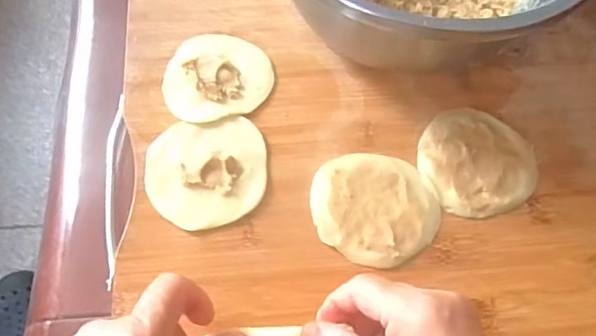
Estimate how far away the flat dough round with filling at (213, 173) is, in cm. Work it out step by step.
Endpoints: (144, 174), (267, 174)
Actual size ≈ 8.1 cm
Size in pixels = 267 - 144 = 123 px
Focal length ≈ 540 px
Depth = focal length × actual size / size in pixels = 540 × 8.1 / 123 = 35.6 cm
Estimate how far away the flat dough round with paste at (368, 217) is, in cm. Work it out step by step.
Endpoints: (309, 208), (441, 208)
Actual size ≈ 8.5 cm
Size in pixels = 441 - 309 = 132 px
Depth = focal length × actual size / size in pixels = 540 × 8.5 / 132 = 34.8 cm
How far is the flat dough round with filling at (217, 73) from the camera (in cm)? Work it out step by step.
Endpoints: (162, 78), (274, 78)
Actual size ≈ 8.0 cm
Size in pixels = 274 - 162 = 112 px
Depth = focal length × actual size / size in pixels = 540 × 8.0 / 112 = 38.6 cm
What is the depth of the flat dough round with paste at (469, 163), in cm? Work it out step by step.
Endpoints: (416, 164), (537, 164)
Actual size ≈ 8.3 cm
Size in pixels = 537 - 416 = 121 px
Depth = focal length × actual size / size in pixels = 540 × 8.3 / 121 = 37.0 cm
